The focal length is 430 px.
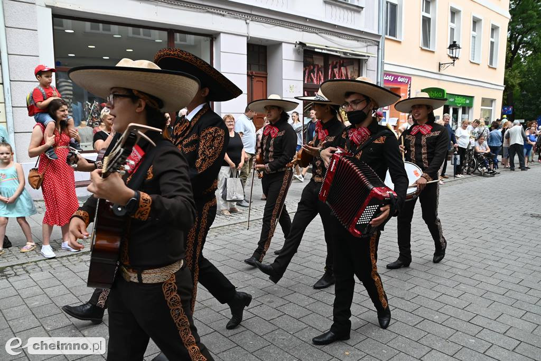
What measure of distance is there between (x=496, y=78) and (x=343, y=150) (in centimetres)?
2719

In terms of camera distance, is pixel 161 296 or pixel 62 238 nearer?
pixel 161 296

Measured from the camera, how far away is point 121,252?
2.10m

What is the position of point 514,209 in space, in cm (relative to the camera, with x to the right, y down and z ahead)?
(534, 63, 946)

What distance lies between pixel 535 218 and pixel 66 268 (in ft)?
27.7

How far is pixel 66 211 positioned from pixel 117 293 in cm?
407

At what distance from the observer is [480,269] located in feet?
17.7

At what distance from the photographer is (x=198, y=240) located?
128 inches

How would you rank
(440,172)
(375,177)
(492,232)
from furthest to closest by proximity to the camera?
(440,172)
(492,232)
(375,177)

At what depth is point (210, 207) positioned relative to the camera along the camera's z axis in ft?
11.1

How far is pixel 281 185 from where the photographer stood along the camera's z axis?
18.1 ft

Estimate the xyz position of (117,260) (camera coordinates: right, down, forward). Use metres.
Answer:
(-0.72, 0.38, 2.04)

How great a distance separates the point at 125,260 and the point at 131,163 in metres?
0.48

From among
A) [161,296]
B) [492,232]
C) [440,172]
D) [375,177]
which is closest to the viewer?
[161,296]

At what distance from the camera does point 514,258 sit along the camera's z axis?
5867 mm

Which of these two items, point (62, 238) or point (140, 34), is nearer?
point (62, 238)

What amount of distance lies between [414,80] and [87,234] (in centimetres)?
1905

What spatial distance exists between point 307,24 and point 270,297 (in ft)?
36.5

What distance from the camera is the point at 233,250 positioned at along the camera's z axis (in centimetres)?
607

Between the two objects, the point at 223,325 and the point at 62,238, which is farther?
the point at 62,238

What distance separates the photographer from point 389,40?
57.1ft

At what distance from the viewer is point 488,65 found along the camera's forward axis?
2533cm

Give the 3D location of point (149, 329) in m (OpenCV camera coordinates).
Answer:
(-0.59, 0.72, 2.09)
